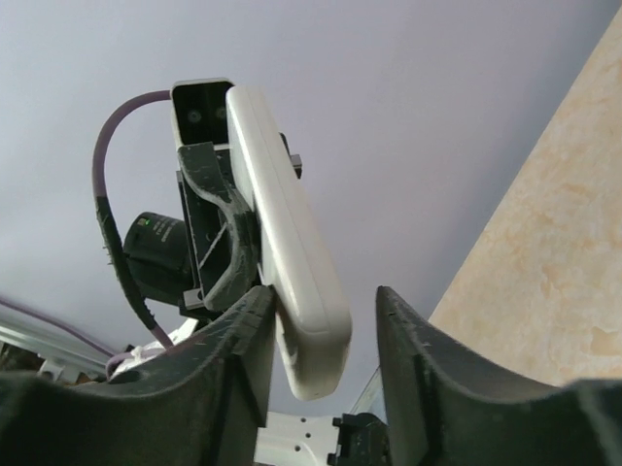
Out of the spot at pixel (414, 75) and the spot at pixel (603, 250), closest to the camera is the spot at pixel (603, 250).
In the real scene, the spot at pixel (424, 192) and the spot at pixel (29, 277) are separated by 730 mm, point to point.
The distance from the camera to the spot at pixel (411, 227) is 763 mm.
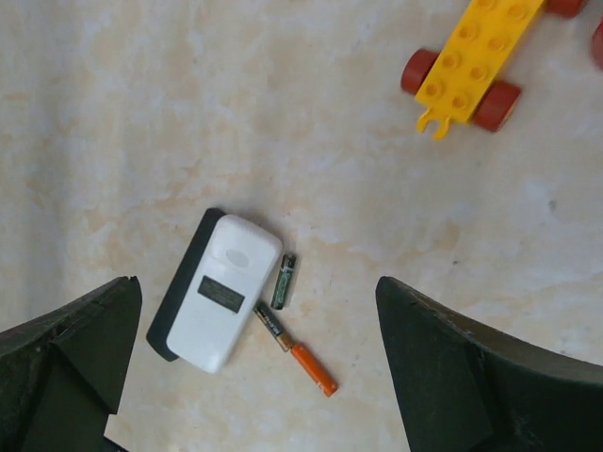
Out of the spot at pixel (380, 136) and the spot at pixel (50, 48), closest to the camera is the spot at pixel (380, 136).
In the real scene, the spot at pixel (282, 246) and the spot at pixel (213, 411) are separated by 169 mm, point to point.
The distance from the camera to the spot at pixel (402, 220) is 274 mm.
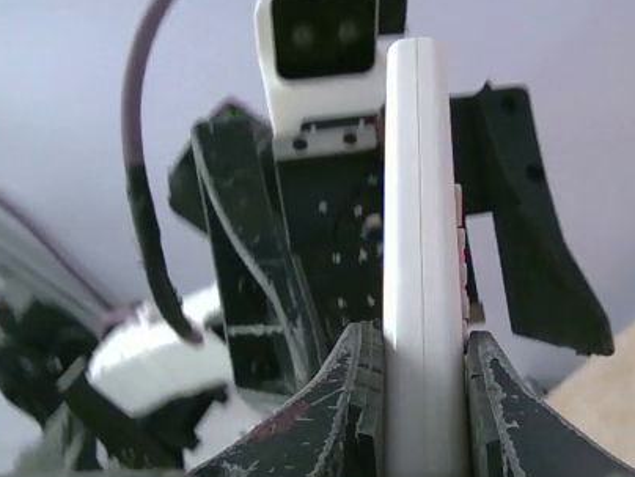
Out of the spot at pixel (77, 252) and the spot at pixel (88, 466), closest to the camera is the spot at pixel (88, 466).
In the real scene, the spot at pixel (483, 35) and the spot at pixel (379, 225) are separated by 495 mm, point to point.
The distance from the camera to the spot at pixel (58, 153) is 840 mm.
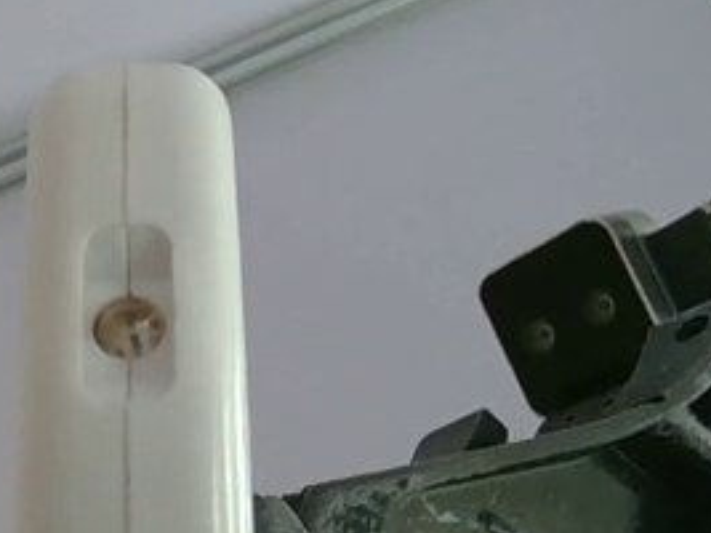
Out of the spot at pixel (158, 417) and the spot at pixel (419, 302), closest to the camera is the spot at pixel (158, 417).
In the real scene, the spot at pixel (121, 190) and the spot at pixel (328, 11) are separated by 920 mm, point to point.
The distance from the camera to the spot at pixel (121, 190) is 86 mm.
